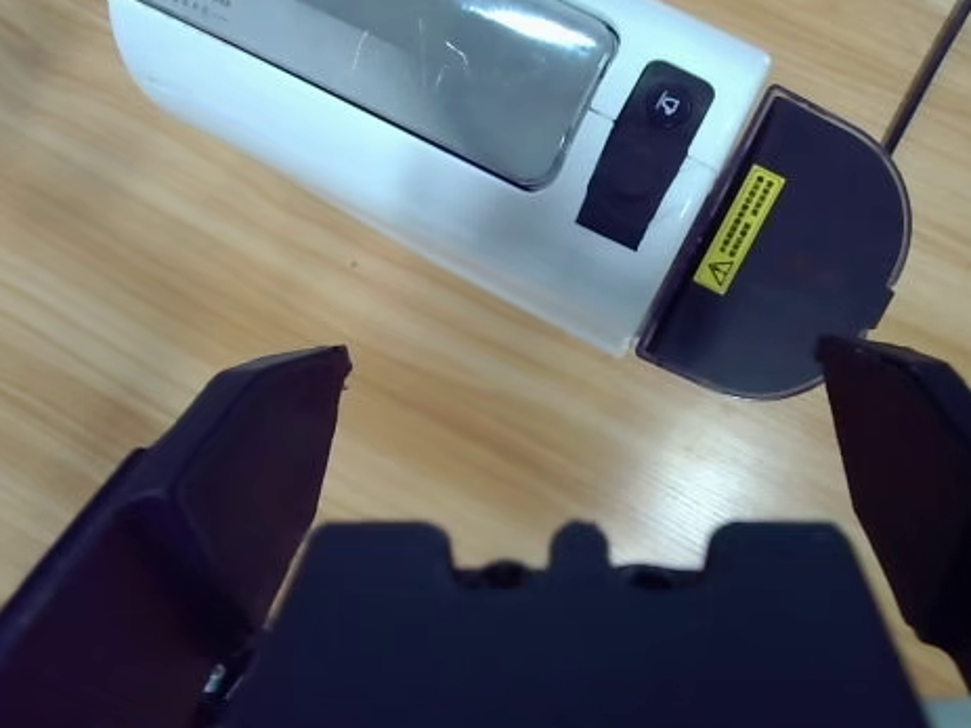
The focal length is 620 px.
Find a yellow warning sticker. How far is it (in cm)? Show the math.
Pixel: (764, 185)
Edges: (708, 289), (770, 172)
Apparent size = sqrt((770 - 708)^2 + (289 - 172)^2) = 132 px
Actual size: about 4.5 cm
Depth = focal length * actual size / apparent size = 620 * 4.5 / 132 = 21.1 cm
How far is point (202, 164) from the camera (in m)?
0.41
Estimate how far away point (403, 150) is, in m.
0.18
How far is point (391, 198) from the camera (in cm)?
19.7
